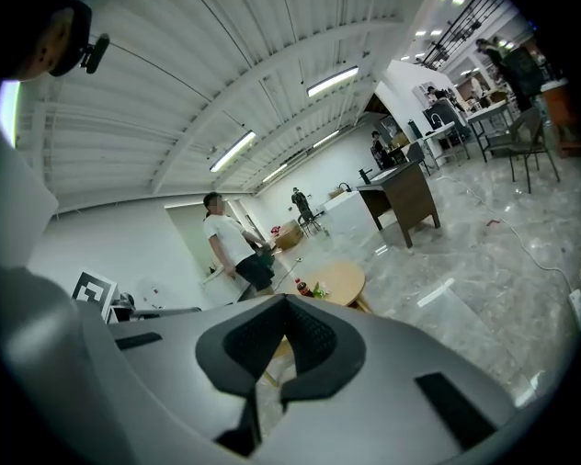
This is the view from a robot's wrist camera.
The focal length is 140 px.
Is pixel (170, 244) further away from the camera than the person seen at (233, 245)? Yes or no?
yes
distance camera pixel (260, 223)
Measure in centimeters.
512.0 centimeters
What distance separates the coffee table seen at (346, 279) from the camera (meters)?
0.779 meters
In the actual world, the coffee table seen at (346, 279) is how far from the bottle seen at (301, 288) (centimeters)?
26.7 centimeters
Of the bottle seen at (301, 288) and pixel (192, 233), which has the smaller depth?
the bottle seen at (301, 288)
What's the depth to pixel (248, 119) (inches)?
85.1 inches
